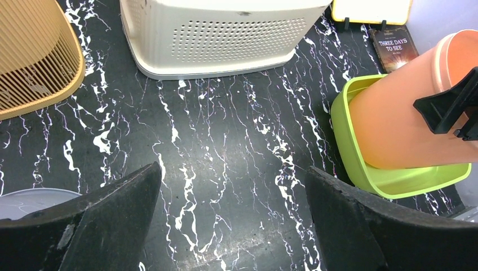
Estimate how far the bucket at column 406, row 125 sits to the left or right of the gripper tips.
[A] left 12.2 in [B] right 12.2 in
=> [B]
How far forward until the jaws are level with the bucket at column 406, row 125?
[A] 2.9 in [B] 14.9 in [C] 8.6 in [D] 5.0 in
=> [C]
